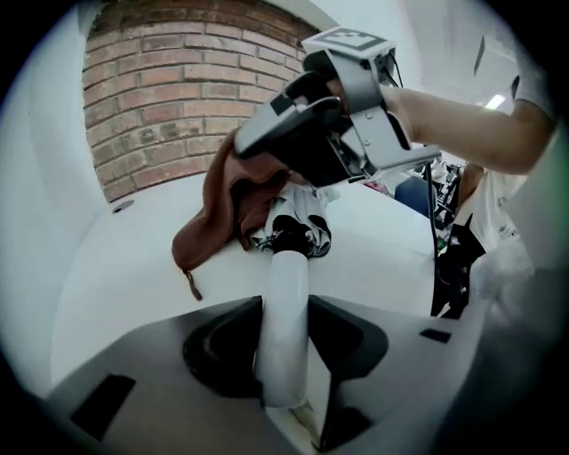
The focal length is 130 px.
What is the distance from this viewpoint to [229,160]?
13.4cm

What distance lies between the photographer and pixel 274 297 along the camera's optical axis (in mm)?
94

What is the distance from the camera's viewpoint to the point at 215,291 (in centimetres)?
12.4

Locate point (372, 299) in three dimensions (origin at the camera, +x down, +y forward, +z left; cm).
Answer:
(8.0, 12.7, -10.1)

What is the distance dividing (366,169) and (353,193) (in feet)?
1.009

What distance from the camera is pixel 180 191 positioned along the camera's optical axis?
0.970ft

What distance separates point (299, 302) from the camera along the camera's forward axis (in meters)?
0.093

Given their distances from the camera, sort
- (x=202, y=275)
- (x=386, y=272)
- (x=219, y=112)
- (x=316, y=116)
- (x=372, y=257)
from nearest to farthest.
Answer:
1. (x=316, y=116)
2. (x=202, y=275)
3. (x=386, y=272)
4. (x=372, y=257)
5. (x=219, y=112)

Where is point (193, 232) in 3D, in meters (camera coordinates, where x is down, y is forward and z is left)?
(0.005, 0.153, 0.116)

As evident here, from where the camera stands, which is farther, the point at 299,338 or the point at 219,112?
the point at 219,112

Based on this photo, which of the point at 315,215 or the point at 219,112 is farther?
the point at 219,112

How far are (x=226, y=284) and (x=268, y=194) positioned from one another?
0.358 feet

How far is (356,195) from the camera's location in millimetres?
363

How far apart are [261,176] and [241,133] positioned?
0.051 meters

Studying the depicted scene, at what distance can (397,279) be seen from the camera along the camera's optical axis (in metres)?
0.147

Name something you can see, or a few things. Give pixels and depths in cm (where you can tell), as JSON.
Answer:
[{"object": "cloth", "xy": [218, 218], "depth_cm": 15.4}, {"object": "brick wall", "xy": [169, 89]}]

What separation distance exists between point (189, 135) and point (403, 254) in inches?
24.23

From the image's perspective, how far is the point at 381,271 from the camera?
0.158 meters
